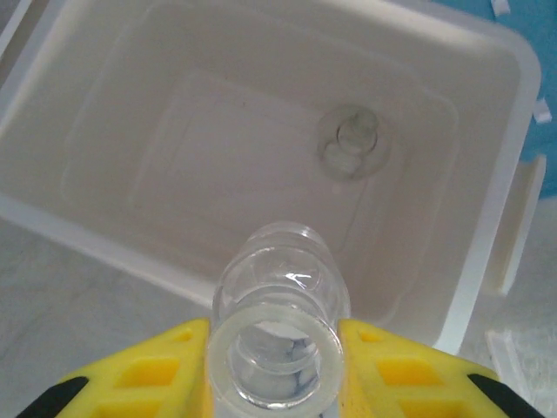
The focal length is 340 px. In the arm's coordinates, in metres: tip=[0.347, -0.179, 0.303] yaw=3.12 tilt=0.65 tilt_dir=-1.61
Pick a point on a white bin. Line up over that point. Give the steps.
White bin: at (487, 236)
Spot straight below the gripper: (276, 339)
Gap right in the picture ≈ 0.129 m
Gap up in the picture ≈ 0.040 m
Picture right, in the arm's axes = (cos(yaw), sin(yaw)) = (cos(3.12), sin(3.12)) = (-1.000, 0.022)
Picture up, in the arm's axes = (-sin(yaw), cos(yaw)) = (-0.022, -1.000)
Move = gap right × picture right + gap up × picture up = 0.129 × (-1.000, 0.022) + 0.040 × (-0.022, -1.000) = (-0.130, -0.037) m
New position = tip + move = (0.347, -0.179) + (-0.130, -0.037) = (0.217, -0.216) m
Length of the move = √((-0.130)² + (-0.037)²) = 0.135 m
Lined up before moving (within 0.02 m)? 0.135 ≥ 0.02, so no
